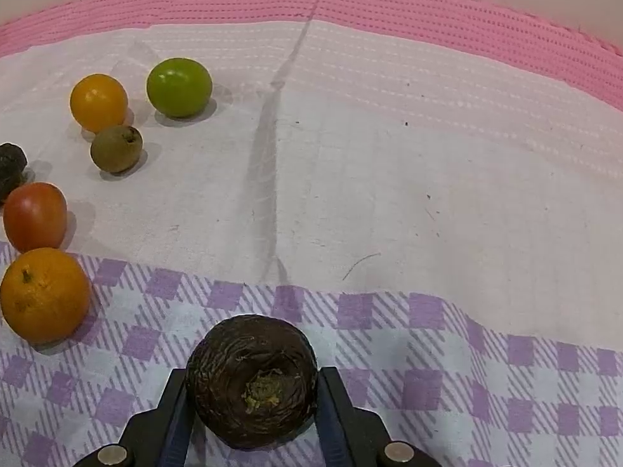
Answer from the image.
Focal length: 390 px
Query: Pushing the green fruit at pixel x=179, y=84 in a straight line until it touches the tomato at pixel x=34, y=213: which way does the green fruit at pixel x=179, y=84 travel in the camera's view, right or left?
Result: Left
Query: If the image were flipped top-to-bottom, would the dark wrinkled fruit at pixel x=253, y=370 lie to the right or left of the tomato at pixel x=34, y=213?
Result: Right
